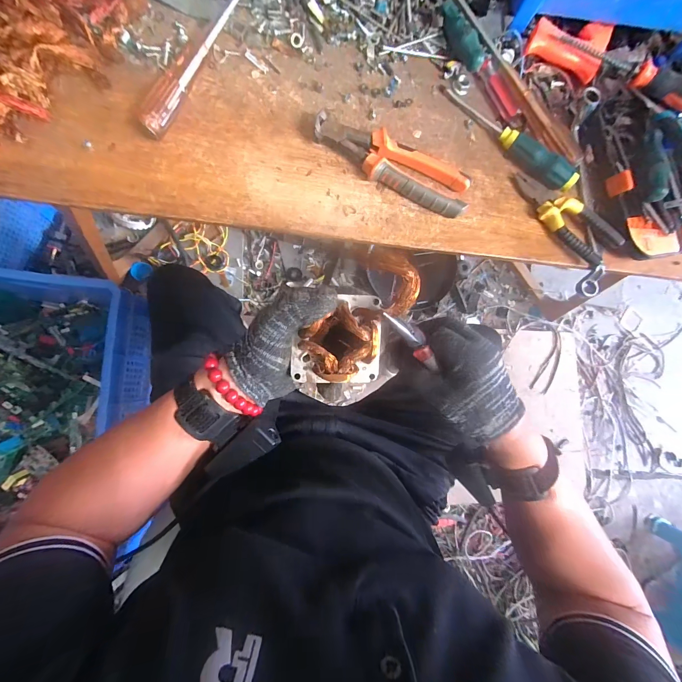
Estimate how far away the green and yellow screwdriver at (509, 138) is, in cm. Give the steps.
Edges: (441, 88), (579, 179)
Real span across the view ≈ 20.6 cm
Apparent span = sqrt((579 - 441)^2 + (179 - 88)^2) = 165 px
Focal length ≈ 310 px
Distance from the camera = focal length * real span / apparent span = 310 * 20.6 / 165 = 38.7 cm
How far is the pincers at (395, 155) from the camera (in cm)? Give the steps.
Edges: (314, 122), (466, 205)
Real span across the view ≈ 20.4 cm
Apparent span = sqrt((466 - 314)^2 + (205 - 122)^2) = 173 px
Distance from the camera = focal length * real span / apparent span = 310 * 20.4 / 173 = 36.6 cm
